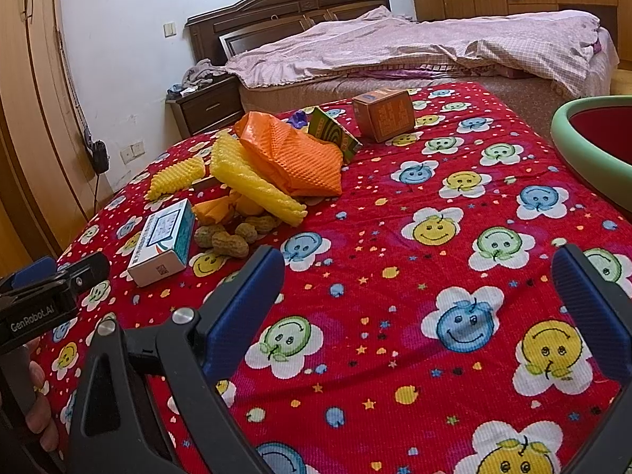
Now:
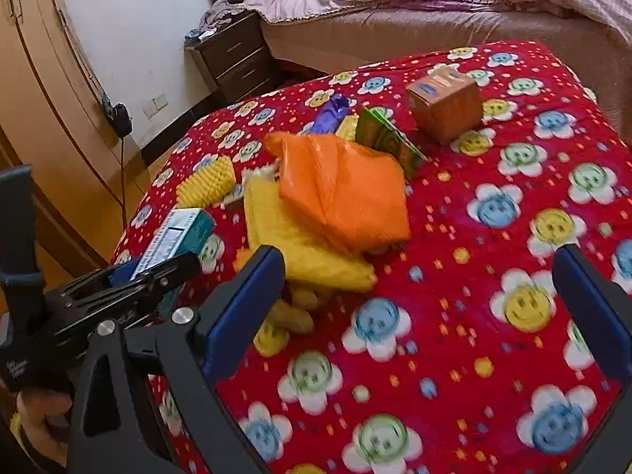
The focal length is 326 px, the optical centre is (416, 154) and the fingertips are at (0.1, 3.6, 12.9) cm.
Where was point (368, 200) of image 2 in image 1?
[309, 159]
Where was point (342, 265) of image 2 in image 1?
[280, 198]
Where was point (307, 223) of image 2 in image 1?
[258, 165]
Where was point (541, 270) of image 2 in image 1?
[449, 206]
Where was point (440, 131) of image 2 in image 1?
[377, 131]
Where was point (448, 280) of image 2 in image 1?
[367, 217]
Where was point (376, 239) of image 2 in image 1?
[311, 184]
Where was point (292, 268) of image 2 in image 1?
[239, 196]
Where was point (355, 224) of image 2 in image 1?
[296, 168]
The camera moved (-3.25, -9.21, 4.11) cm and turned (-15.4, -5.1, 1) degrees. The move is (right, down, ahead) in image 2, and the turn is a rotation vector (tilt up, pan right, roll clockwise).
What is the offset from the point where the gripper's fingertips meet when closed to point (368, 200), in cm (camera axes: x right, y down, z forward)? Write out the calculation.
Same point in image 1: (309, 159)
Lens distortion: small
Corrected for the turn = (309, 159) rotated by (15.4, 5.1, -1) degrees = (337, 72)
Parallax in y = 72 - 200 = -128 px
Pixels from centre = 72 - 154 = -82 px
Depth = (focal length * move down - pixels from centre * move ahead) / parallax = (326 * (-9.21) - (-82) * 4.11) / (-128) = (-3002.46 - (-337.02)) / (-128) = -2665.44 / (-128) = 20.8 cm
Right of the camera = (x - centre x) * depth / focal length = (368 - 416) * 20.8 / 326 = -3.1 cm
Down from the camera = (y - centre y) * depth / focal length = (200 - 154) * 20.8 / 326 = 2.9 cm
From the fingertips = (right, down, depth) - fingertips = (-3.1, 2.9, 20.8) - (0.1, 3.6, 12.9) = (-3.2, -0.7, 7.9) cm
Between the fingers? no
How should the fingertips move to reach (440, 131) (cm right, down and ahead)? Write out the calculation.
Same point in image 1: (377, 131)
Lens distortion: small
Corrected for the turn = (377, 131) rotated by (15.4, 5.1, -1) degrees = (404, 40)
Parallax in y = 40 - 131 = -91 px
Pixels from centre = 40 - 154 = -114 px
Depth = (focal length * move down - pixels from centre * move ahead) / parallax = (326 * (-9.21) - (-114) * 4.11) / (-91) = (-3002.46 - (-468.54)) / (-91) = -2533.92 / (-91) = 27.8 cm
Right of the camera = (x - centre x) * depth / focal length = (440 - 416) * 27.8 / 326 = 2.0 cm
Down from the camera = (y - centre y) * depth / focal length = (131 - 154) * 27.8 / 326 = -2.0 cm
From the fingertips = (right, down, depth) - fingertips = (2.0, -2.0, 27.8) - (0.1, 3.6, 12.9) = (1.9, -5.6, 14.9) cm
Between the fingers? no
